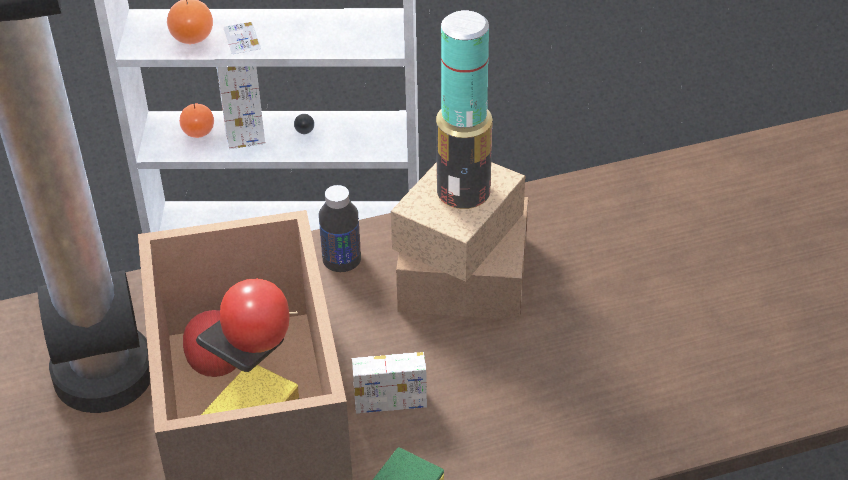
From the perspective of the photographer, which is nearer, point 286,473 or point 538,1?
point 286,473

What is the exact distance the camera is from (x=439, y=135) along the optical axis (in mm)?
1710

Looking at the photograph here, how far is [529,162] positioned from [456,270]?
1395mm

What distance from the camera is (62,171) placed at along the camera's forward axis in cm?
146.6

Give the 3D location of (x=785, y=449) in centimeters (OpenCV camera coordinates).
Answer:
(42.2, 24.5, 170.3)

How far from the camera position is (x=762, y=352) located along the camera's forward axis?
5.886 ft

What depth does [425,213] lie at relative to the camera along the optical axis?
177.0cm

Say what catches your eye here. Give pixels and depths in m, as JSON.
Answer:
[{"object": "can", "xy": [464, 68], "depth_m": 1.628}]

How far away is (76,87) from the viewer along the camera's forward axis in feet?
10.987

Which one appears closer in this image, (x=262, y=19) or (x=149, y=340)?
(x=149, y=340)

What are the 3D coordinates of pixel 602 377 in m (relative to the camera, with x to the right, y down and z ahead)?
(0.217, 0.167, 1.769)

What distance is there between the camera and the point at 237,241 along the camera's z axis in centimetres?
173.5

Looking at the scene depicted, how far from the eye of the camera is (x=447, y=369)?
5.844 feet

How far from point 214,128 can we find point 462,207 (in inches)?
46.17

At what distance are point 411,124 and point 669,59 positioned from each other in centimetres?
94.4

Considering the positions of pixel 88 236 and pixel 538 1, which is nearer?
pixel 88 236

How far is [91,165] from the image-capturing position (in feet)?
10.349

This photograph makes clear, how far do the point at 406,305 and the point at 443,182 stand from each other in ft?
0.592
